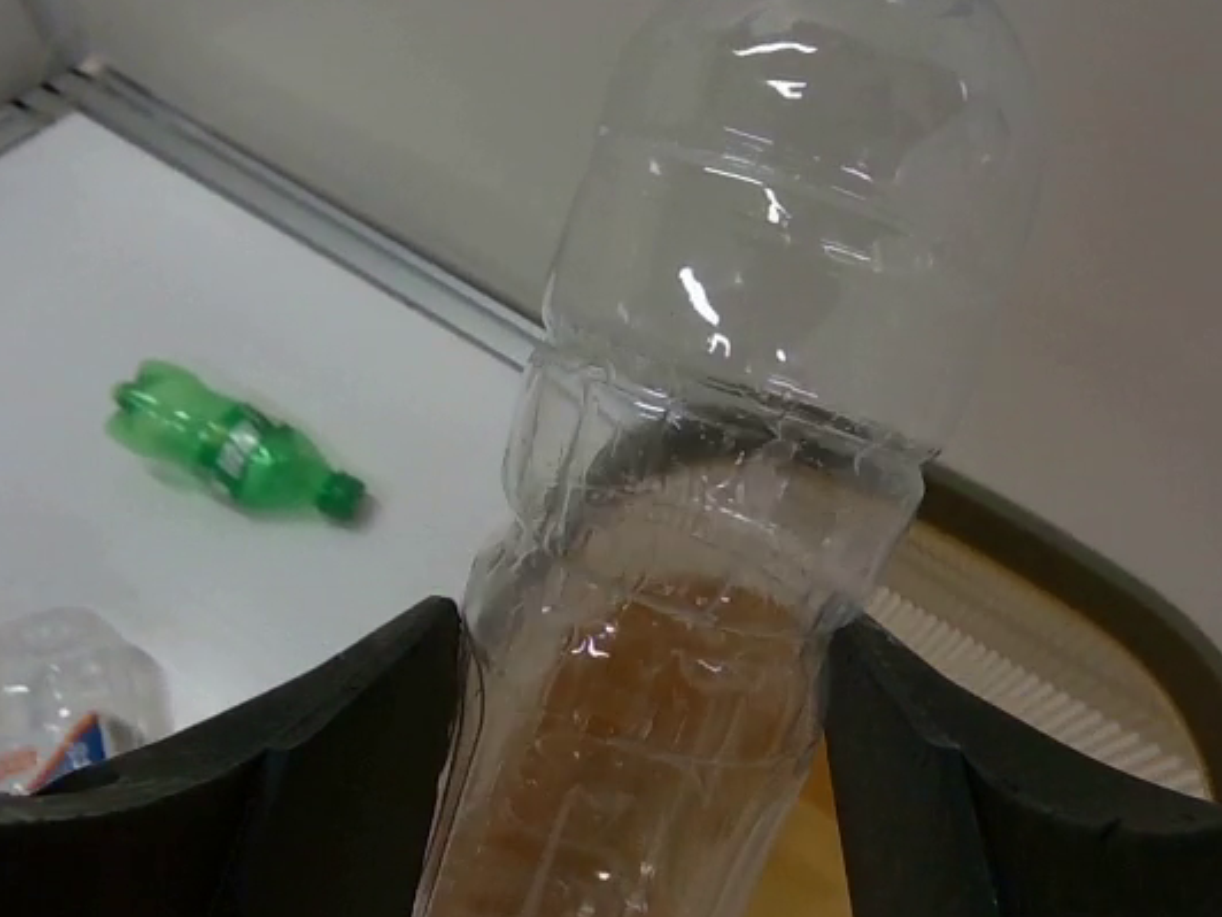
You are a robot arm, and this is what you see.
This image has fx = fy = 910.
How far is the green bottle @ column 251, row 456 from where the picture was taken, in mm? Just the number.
558
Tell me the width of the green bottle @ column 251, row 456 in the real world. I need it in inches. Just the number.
2.3
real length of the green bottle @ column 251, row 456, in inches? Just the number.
6.6
